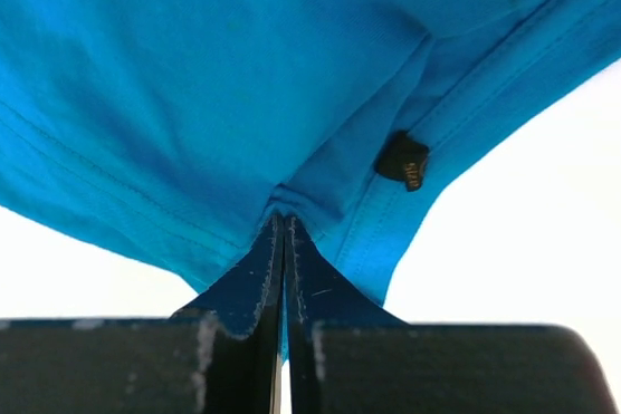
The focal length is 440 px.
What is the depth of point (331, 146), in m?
0.133
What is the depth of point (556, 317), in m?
0.168
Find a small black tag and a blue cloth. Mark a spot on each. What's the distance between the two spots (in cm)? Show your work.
Small black tag: pixel (403, 160), depth ≈ 12.8 cm
Blue cloth: pixel (202, 65), depth ≈ 12.1 cm
Offset in the image plane ≈ 6.3 cm
Depth offset = 12.8 - 12.1 = 0.7 cm
Total distance = sqrt(offset in the image plane^2 + depth offset^2) = sqrt(6.3^2 + 0.7^2) = 6.3 cm
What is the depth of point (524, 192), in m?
0.137
